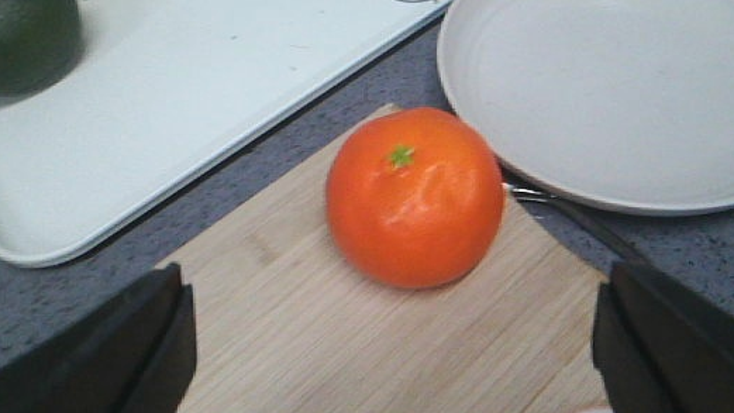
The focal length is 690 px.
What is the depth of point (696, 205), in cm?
28.7
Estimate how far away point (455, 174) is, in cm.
25.2
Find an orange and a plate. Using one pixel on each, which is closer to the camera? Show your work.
Orange: pixel (414, 193), depth ≈ 24.9 cm
Plate: pixel (643, 72), depth ≈ 36.8 cm
Depths: 24.9 < 36.8
Closer: orange
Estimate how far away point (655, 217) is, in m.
0.31
